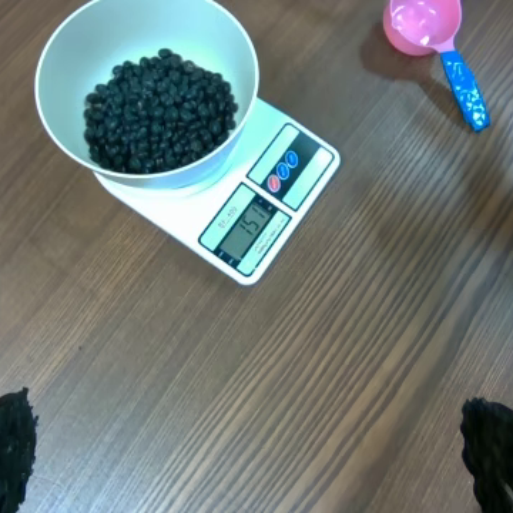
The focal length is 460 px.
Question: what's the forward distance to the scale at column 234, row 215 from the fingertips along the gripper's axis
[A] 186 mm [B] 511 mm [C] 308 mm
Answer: C

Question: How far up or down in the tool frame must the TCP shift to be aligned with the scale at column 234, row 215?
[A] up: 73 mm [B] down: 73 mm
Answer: B

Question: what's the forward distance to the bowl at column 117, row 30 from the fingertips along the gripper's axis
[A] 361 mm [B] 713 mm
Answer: A

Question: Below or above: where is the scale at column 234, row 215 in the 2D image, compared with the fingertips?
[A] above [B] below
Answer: A

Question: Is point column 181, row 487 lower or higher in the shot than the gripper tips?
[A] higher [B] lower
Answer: B

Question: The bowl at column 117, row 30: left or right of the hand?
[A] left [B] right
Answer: A

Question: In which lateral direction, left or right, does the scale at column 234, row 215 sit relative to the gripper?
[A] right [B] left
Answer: B

